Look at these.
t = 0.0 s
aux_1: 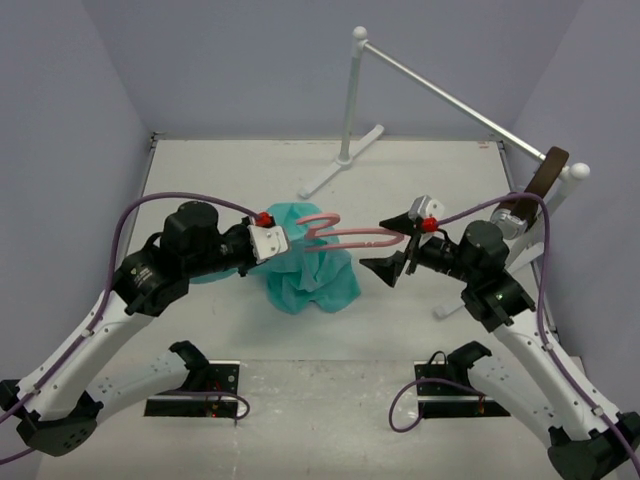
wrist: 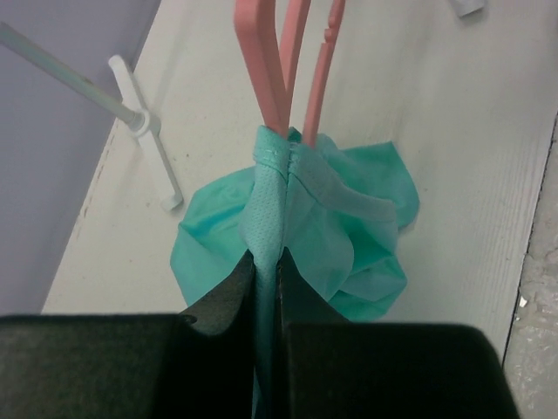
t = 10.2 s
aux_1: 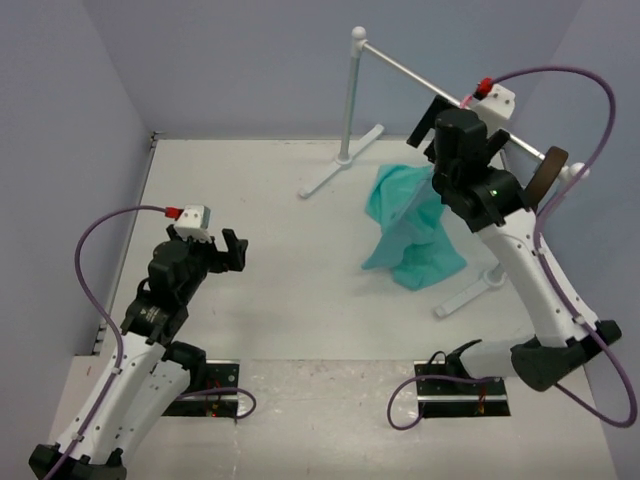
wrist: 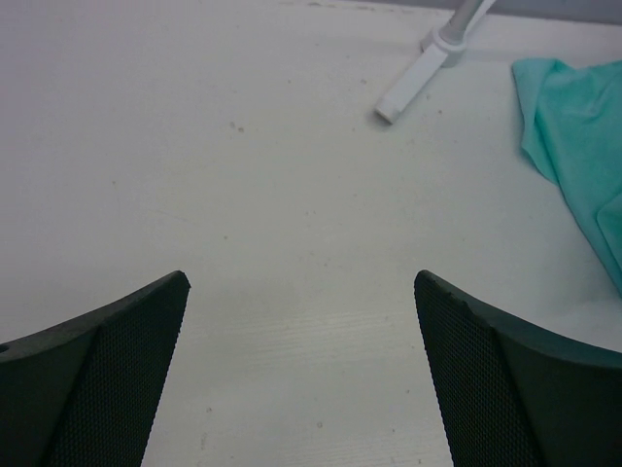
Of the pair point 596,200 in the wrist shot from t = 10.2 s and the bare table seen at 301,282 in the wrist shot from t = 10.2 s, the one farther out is point 596,200 in the wrist shot from t = 10.2 s.
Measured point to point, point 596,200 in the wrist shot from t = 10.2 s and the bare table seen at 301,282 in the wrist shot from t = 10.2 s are 39.5 cm apart.
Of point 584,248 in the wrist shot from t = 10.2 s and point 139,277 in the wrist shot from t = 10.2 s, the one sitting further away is point 584,248 in the wrist shot from t = 10.2 s.
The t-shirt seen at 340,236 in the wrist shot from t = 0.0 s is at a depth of 19.7 cm.
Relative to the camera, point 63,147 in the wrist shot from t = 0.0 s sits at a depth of 63.5 cm.
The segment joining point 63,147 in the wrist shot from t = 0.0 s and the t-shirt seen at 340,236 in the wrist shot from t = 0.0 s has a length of 64.4 cm.
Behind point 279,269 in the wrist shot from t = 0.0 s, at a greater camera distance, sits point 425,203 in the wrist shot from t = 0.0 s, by 29.6 cm.
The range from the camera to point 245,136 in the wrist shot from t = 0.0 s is 53.9 cm.
